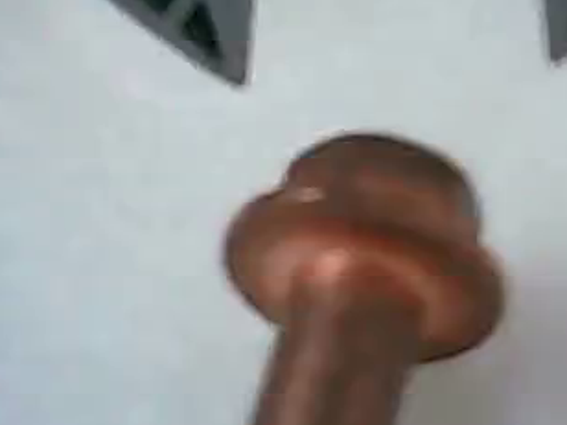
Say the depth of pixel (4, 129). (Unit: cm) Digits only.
15.6
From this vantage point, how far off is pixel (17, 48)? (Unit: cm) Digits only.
14.6
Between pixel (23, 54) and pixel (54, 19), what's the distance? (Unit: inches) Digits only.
0.4
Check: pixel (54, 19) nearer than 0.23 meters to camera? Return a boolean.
True
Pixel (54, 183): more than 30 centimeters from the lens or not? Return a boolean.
False
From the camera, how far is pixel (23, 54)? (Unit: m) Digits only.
0.147
